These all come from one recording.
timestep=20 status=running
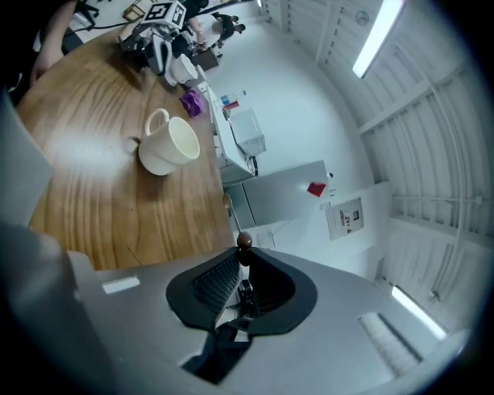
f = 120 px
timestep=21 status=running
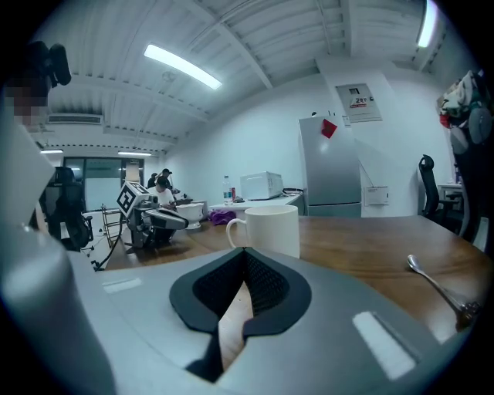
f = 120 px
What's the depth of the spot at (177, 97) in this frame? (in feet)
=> 5.4 ft.
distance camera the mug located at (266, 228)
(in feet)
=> 0.5 ft.
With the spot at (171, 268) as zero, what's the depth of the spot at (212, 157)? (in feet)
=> 7.5 ft.
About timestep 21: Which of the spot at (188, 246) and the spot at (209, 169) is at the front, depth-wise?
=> The spot at (188, 246).
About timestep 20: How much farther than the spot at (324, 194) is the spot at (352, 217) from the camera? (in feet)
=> 0.8 ft.
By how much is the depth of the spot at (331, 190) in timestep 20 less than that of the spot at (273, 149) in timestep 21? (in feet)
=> 0.9 ft.
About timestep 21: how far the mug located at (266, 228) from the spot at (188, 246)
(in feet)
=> 0.7 ft.
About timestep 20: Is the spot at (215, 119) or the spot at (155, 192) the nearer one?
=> The spot at (155, 192).
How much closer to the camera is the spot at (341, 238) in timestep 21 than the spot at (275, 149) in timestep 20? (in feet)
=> 4.4 ft.
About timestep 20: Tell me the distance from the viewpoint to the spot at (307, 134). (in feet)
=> 4.8 ft.
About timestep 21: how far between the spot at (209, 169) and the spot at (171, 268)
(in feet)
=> 8.4 ft.
